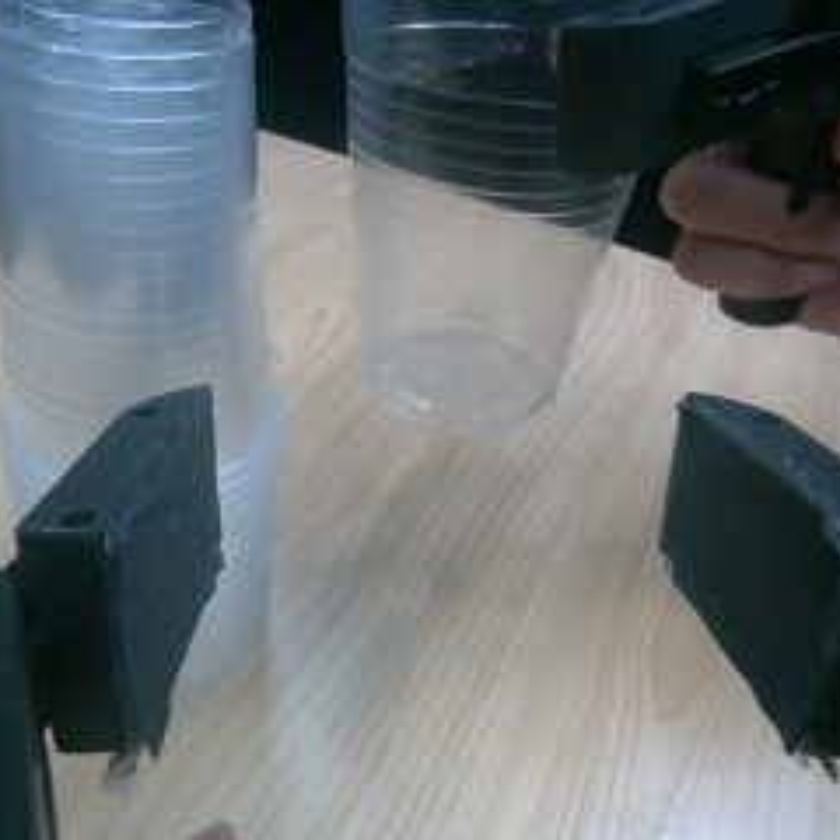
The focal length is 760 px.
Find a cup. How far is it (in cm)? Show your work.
Location: (484, 229)
Endpoints: (354, 219), (623, 204)
Apparent size = √((623 - 354)² + (219 - 204)²) = 269 px
Real size ≈ 5.4 cm
Distance from the camera = focal length · real size / apparent size = 760 · 5.4 / 269 = 15.3 cm
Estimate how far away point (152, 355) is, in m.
0.16
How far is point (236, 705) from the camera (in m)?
0.23
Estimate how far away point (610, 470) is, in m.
0.34
